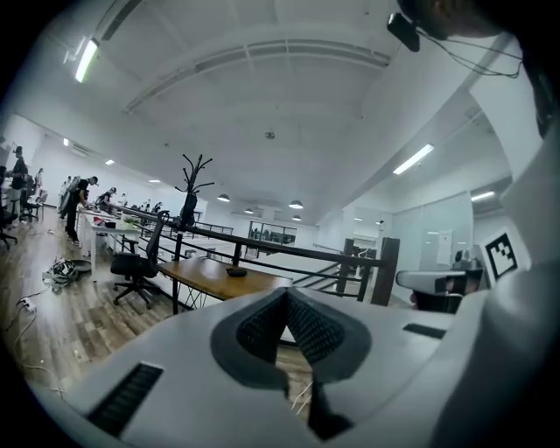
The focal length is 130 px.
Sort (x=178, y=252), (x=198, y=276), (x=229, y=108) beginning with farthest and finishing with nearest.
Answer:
(x=229, y=108), (x=178, y=252), (x=198, y=276)

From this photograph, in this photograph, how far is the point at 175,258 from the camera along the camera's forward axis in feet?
3.346

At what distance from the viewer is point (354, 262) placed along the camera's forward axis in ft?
4.061

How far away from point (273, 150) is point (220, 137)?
1.603m

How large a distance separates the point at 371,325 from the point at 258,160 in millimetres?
4818

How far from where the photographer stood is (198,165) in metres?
1.123

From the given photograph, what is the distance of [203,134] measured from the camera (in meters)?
3.006

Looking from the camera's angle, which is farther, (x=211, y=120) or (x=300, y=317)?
(x=211, y=120)

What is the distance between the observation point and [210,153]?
3863mm

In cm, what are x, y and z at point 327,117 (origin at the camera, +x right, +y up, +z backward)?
(97.7, 227.8, -229.4)

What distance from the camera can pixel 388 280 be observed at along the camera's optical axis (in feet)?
3.933

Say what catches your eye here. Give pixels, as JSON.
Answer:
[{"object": "glasses case", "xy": [237, 272]}]

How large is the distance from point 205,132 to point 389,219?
6.060m

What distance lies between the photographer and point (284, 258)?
9.014 ft

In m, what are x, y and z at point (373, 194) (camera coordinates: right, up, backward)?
(2.641, 0.855, -3.343)

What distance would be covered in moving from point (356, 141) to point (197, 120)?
387.0cm

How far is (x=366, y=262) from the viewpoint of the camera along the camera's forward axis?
4.014 feet

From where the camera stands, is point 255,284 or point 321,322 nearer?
point 321,322
